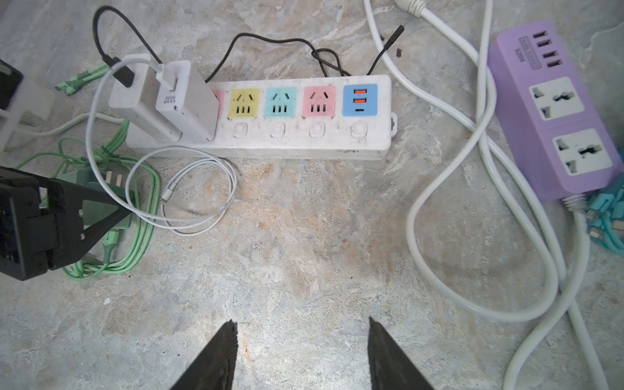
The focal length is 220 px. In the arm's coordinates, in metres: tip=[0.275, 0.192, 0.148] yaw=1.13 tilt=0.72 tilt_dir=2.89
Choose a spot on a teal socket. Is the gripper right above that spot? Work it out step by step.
Teal socket: pixel (282, 102)
Where the gripper would land: (320, 296)
Gap right in the picture ~ -0.034 m
Gap up in the picture ~ 0.191 m
Picture right, in the arm's axes = (cos(yaw), sin(yaw)) = (cos(1.13), sin(1.13)) = (0.427, 0.904)
Picture up, in the arm's axes = (-sin(yaw), cos(yaw)) = (-0.904, 0.427)
Move = gap right * picture right + gap up * picture up = -0.034 * (0.427, 0.904) + 0.191 * (-0.904, 0.427) = (-0.187, 0.051) m
Target = tip + move = (0.275, 0.192) + (-0.187, 0.051) = (0.088, 0.243) m
Length of the move = sqrt((-0.187)**2 + 0.051**2) = 0.194 m
Lined up (within 0.02 m)? 0.194 >= 0.02, so no
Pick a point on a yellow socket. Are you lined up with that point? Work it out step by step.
Yellow socket: pixel (244, 103)
Where the gripper would land: (320, 296)
Gap right in the picture ~ -0.078 m
Gap up in the picture ~ 0.194 m
Picture right, in the arm's axes = (cos(yaw), sin(yaw)) = (cos(1.13), sin(1.13)) = (0.427, 0.904)
Picture up, in the arm's axes = (-sin(yaw), cos(yaw)) = (-0.904, 0.427)
Move = gap right * picture right + gap up * picture up = -0.078 * (0.427, 0.904) + 0.194 * (-0.904, 0.427) = (-0.209, 0.012) m
Target = tip + move = (0.275, 0.192) + (-0.209, 0.012) = (0.066, 0.204) m
Length of the move = sqrt((-0.209)**2 + 0.012**2) = 0.209 m
Lined up (within 0.02 m)? 0.209 >= 0.02, so no
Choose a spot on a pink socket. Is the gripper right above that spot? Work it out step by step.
Pink socket: pixel (319, 102)
Where the gripper would land: (320, 296)
Gap right in the picture ~ 0.006 m
Gap up in the picture ~ 0.186 m
Picture right, in the arm's axes = (cos(yaw), sin(yaw)) = (cos(1.13), sin(1.13)) = (0.427, 0.904)
Picture up, in the arm's axes = (-sin(yaw), cos(yaw)) = (-0.904, 0.427)
Move = gap right * picture right + gap up * picture up = 0.006 * (0.427, 0.904) + 0.186 * (-0.904, 0.427) = (-0.166, 0.085) m
Target = tip + move = (0.275, 0.192) + (-0.166, 0.085) = (0.109, 0.277) m
Length of the move = sqrt((-0.166)**2 + 0.085**2) = 0.186 m
Lined up (within 0.02 m)? 0.186 >= 0.02, so no
